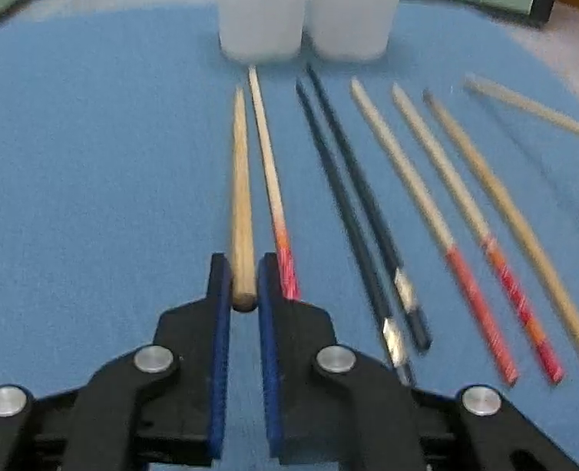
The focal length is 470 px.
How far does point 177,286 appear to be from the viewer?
0.219 metres

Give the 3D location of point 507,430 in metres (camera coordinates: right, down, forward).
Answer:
(0.033, 0.030, 0.061)

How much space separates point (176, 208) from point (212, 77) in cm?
13.3

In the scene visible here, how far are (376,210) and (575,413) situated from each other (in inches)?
6.09

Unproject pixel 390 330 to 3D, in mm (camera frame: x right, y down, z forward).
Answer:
(46, 43, 208)

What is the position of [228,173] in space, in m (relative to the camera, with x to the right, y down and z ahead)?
(-0.035, -0.036, 0.272)

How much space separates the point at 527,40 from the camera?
1.613 meters

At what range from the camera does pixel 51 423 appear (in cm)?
6.4

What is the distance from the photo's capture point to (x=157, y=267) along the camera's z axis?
0.225 meters

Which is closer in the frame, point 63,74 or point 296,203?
point 296,203

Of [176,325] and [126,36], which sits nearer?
[176,325]

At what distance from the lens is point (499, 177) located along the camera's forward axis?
288 mm

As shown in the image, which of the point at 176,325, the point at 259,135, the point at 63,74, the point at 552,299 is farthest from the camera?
the point at 63,74

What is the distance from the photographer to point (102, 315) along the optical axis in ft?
0.670

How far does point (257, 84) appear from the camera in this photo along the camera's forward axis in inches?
12.86

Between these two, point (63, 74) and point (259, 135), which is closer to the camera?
point (259, 135)

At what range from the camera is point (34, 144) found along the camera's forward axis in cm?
27.4

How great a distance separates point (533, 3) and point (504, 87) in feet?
5.575

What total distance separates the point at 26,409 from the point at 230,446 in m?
0.128

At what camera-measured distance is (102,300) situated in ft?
0.685

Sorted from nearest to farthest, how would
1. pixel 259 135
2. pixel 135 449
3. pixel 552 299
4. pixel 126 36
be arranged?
pixel 135 449 → pixel 552 299 → pixel 259 135 → pixel 126 36

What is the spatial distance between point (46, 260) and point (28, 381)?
0.224ft

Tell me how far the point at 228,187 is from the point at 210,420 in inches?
8.13
